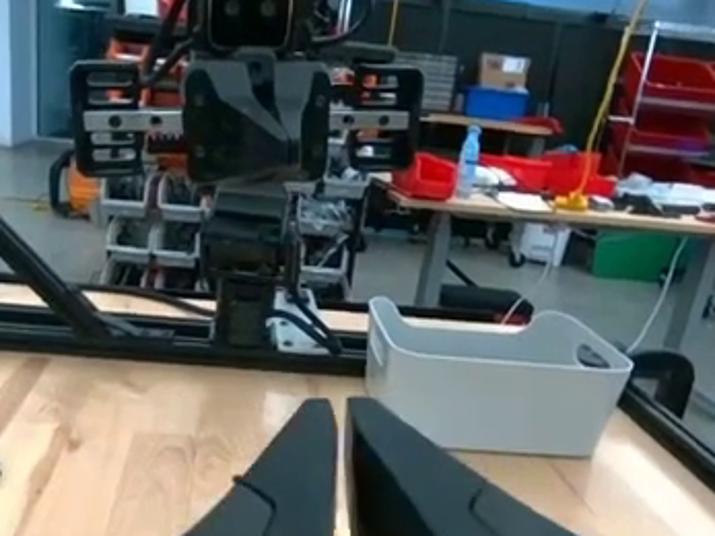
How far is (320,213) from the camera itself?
2.286 meters

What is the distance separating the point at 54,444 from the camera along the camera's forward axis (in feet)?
1.462

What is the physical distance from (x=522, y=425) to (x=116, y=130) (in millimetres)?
372

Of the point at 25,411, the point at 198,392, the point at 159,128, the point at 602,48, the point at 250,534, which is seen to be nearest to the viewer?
the point at 250,534

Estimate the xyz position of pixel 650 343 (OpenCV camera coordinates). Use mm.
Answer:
(1356, 361, 3301)

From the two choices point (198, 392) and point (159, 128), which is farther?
point (198, 392)

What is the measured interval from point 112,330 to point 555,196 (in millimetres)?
2199

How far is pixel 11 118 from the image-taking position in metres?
4.984

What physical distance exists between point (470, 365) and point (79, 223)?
3717mm

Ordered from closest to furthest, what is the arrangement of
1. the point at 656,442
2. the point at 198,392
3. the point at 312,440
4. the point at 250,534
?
the point at 250,534 < the point at 312,440 < the point at 198,392 < the point at 656,442

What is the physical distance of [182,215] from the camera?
7.238ft

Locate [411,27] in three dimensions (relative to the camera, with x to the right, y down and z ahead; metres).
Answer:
(0.321, -1.528, 4.433)

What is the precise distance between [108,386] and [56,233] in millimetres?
3346

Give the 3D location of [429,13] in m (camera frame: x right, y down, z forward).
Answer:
(0.440, -1.624, 4.463)

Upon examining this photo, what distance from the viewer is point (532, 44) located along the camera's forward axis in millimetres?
4515

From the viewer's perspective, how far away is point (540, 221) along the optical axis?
2353 mm

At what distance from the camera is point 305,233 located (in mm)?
2275

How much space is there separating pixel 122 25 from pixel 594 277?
134.26 inches

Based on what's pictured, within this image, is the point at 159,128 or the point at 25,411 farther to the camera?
the point at 25,411

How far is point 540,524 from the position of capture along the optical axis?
0.215 feet

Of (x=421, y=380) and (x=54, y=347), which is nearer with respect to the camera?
(x=421, y=380)

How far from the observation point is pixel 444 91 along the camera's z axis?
13.427 feet

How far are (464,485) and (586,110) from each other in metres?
4.811
